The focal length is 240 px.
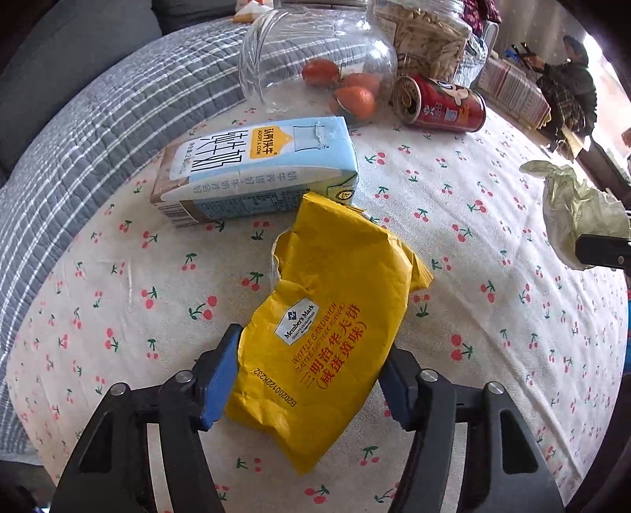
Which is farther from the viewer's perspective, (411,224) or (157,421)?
(411,224)

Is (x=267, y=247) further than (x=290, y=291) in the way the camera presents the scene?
Yes

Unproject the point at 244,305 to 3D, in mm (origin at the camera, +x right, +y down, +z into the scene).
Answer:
(-34, 21, 124)

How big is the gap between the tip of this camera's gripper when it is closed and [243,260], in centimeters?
5.3

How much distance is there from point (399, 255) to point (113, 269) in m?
0.178

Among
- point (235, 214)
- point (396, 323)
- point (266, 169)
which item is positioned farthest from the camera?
point (235, 214)

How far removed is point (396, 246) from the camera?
94 millimetres

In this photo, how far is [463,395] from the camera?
0.065 metres

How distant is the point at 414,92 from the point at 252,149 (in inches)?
5.93

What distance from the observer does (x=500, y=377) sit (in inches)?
3.92

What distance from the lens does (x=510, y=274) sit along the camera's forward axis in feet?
0.409

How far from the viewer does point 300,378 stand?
3.73 inches

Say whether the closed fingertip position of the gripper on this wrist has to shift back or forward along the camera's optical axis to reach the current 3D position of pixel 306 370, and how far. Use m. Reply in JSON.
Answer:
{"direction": "back", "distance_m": 0.035}

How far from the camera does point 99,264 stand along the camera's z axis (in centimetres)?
13.0

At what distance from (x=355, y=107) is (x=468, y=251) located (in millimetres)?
133

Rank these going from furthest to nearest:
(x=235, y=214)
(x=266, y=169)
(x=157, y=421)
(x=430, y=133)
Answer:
(x=430, y=133) → (x=235, y=214) → (x=266, y=169) → (x=157, y=421)

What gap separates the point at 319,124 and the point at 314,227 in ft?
0.211

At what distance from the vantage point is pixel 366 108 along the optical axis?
158mm

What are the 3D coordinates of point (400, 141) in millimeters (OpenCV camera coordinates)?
(77, -104, 172)

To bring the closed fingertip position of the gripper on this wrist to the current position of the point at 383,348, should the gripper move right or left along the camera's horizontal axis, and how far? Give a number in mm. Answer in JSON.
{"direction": "right", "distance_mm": 30}

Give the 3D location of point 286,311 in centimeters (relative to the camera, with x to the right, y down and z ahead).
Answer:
(-1.0, 2.0, 10.6)

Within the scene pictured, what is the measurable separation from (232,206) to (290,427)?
113 mm

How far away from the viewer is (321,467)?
9.0 centimetres

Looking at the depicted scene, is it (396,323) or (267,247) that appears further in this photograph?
(267,247)

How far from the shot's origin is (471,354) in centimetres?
10.8

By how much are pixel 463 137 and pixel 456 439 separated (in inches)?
10.22

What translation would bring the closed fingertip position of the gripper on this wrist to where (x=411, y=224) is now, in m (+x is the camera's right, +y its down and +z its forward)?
(0.064, -0.060, 0.008)
